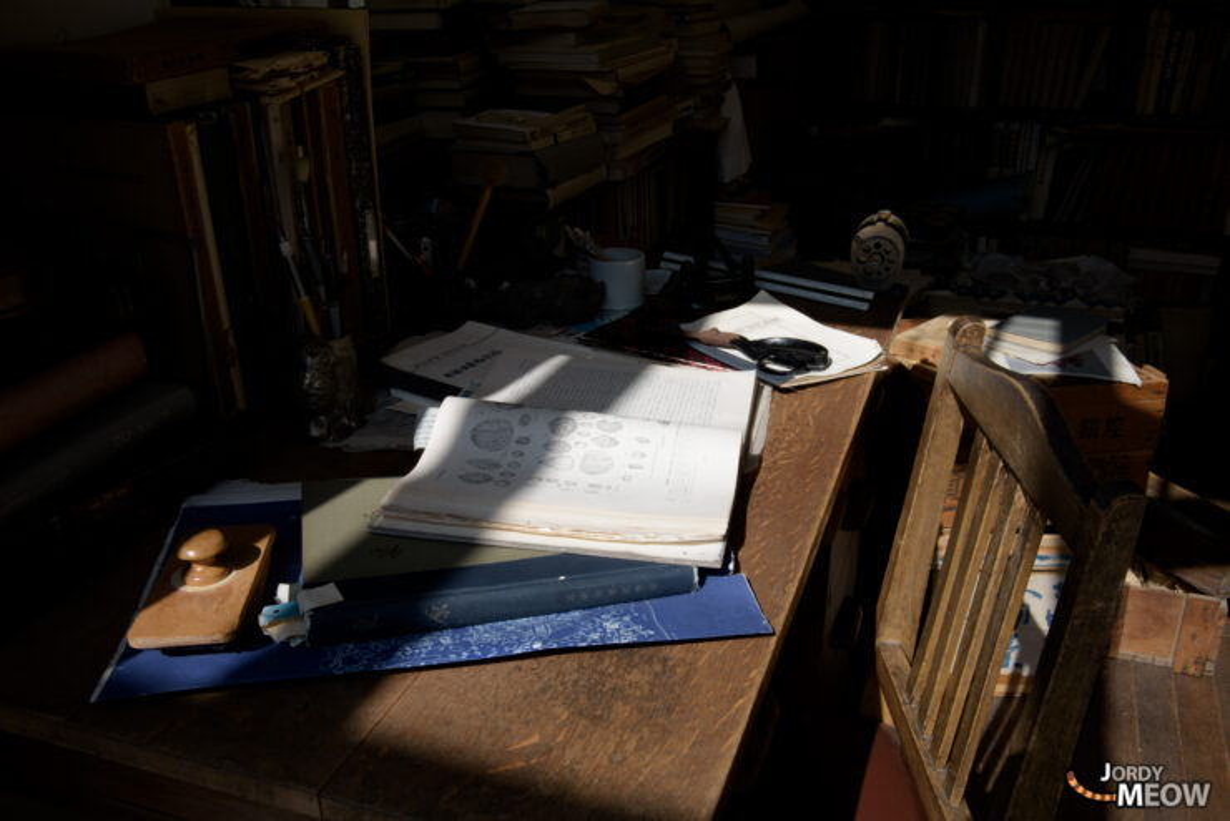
> The scissors @ (772,351) and the open book @ (584,459): which one is nearer to the camera?
The open book.
> The surface at (506,193) and the blue folder @ (416,648): which one is nearer to the camera?
The blue folder @ (416,648).
> The surface at (630,687) and the surface at (1076,373): which one is nearer to the camera?
The surface at (630,687).
> Say whether the surface at (1106,416) is located less than 3.5 m from the camera that shot this. (yes/no)
Yes.
